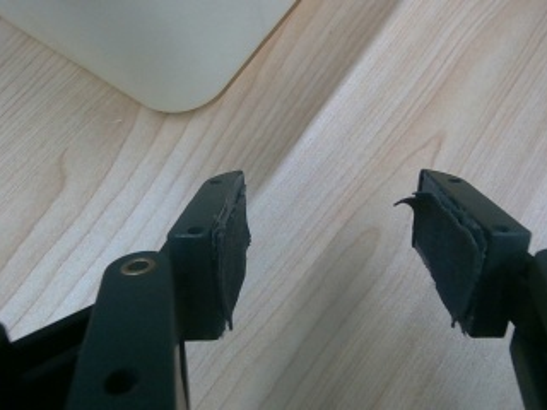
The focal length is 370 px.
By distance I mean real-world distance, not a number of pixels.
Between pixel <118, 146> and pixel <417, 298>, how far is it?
about 14.1 cm
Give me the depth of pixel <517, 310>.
about 7.2 cm
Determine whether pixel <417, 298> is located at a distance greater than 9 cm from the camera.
yes
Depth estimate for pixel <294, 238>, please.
about 14.5 cm
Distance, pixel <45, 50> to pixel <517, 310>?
about 22.8 cm
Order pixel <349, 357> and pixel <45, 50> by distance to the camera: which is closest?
pixel <349, 357>
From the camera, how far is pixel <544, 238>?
about 13.1 cm
